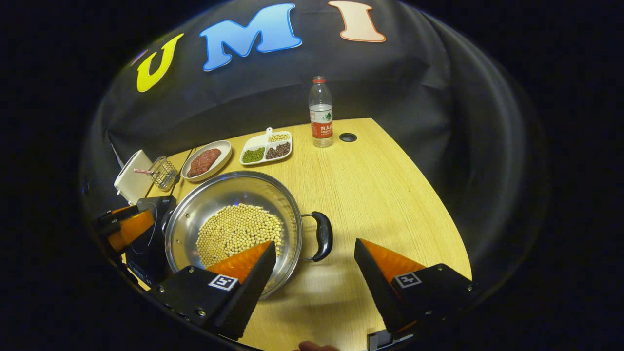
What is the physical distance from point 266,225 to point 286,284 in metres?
0.128

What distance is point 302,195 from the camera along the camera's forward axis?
1.067 ft

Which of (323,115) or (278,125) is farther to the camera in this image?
(278,125)

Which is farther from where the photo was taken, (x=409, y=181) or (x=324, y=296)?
(x=409, y=181)

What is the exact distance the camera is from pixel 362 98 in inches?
19.01

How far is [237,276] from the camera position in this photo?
3.06 inches

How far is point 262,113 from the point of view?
1.662 feet

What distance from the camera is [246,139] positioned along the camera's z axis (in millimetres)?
539

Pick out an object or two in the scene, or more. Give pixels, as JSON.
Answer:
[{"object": "cooktop", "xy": [146, 234]}]

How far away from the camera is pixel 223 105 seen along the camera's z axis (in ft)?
1.465

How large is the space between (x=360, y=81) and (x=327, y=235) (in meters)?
0.544

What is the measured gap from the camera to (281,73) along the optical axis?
15.44 inches

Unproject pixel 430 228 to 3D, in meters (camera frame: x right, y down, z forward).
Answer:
(0.224, 0.106, 0.224)

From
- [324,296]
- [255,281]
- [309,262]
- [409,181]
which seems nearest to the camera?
[255,281]

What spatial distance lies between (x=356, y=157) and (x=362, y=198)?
145 millimetres

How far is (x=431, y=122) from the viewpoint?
0.485 m

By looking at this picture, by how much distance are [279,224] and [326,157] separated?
230 millimetres

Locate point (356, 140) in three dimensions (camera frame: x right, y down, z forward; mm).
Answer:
(132, -135, 451)
